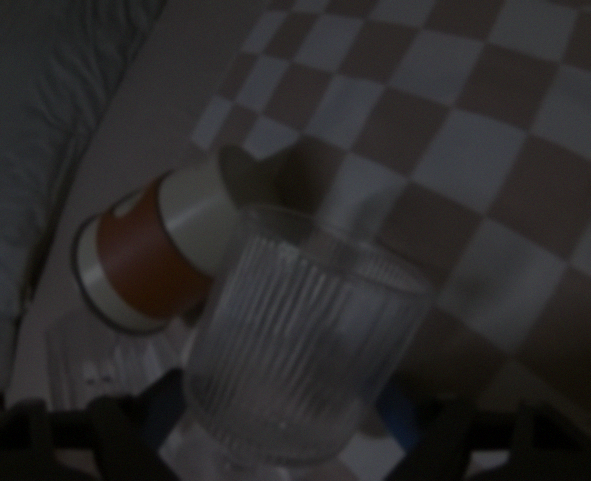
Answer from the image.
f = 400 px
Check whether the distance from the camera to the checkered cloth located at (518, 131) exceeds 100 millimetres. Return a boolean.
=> true
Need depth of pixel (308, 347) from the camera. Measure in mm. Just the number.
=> 92
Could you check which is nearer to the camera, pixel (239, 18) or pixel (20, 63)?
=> pixel (239, 18)
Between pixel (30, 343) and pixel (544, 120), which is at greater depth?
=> pixel (30, 343)
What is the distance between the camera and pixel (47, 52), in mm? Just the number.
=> 629
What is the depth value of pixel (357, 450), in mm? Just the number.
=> 150
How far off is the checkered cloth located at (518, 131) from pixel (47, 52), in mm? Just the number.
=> 832
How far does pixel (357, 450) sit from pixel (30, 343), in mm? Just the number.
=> 792
